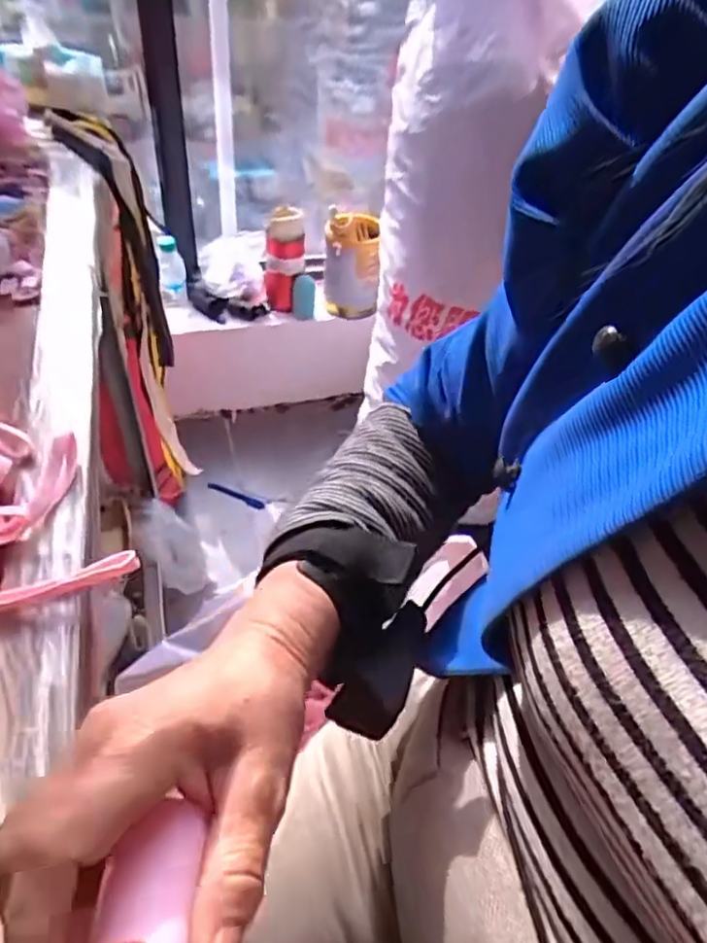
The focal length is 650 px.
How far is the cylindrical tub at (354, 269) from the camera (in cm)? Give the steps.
Edge pixels: (352, 211), (350, 319)
Physical span ≈ 23.0 cm
Span in the image = √((352 - 350)² + (319 - 211)²) = 108 px
Distance from the camera = focal length × physical span / span in the image = 650 × 23.0 / 108 = 138.4 cm
